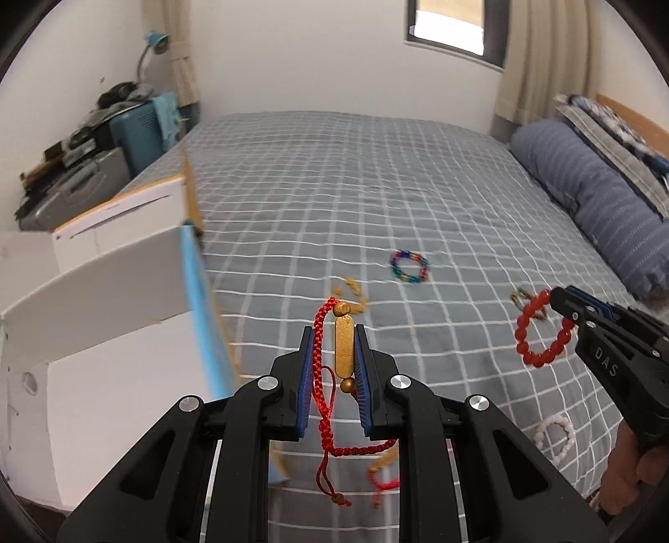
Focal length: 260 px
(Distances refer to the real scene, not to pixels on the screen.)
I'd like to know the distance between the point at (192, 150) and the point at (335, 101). Approx. 64.2cm
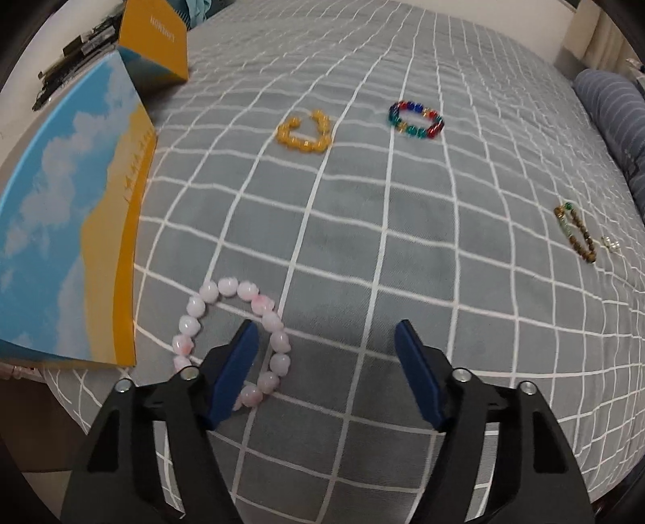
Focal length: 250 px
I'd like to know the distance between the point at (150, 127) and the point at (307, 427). Approx. 28.6cm
